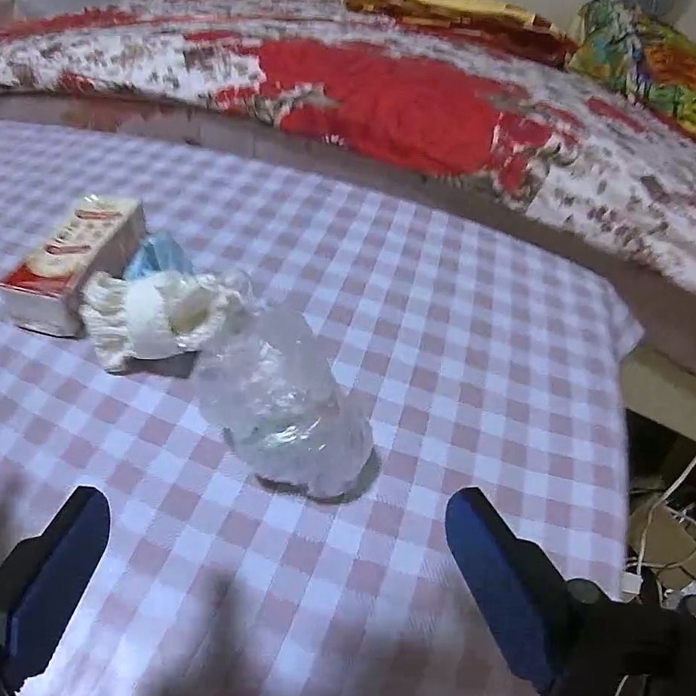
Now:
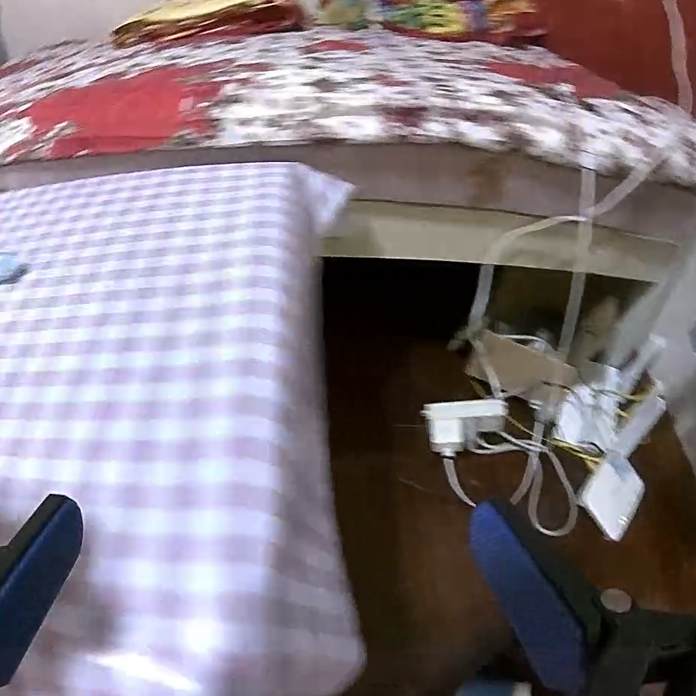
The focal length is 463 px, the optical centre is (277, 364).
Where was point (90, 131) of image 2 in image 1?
[350, 114]
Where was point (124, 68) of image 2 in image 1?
[378, 41]
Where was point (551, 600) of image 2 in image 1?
on the gripper
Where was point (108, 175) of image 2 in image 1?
[360, 184]
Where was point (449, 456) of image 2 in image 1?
hidden
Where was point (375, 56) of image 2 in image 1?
[662, 151]
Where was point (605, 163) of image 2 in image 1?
out of view
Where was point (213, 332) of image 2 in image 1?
hidden
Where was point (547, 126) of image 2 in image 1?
out of view
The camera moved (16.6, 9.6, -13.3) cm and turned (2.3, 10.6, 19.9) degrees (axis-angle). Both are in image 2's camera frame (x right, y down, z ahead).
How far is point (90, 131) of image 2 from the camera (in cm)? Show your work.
Match in image 1: (350, 114)
Lens distortion: too large to triangulate
Depth: about 52.1 cm
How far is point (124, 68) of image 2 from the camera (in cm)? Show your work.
Match in image 1: (378, 41)
Lens distortion: too large to triangulate
Depth: about 71.0 cm
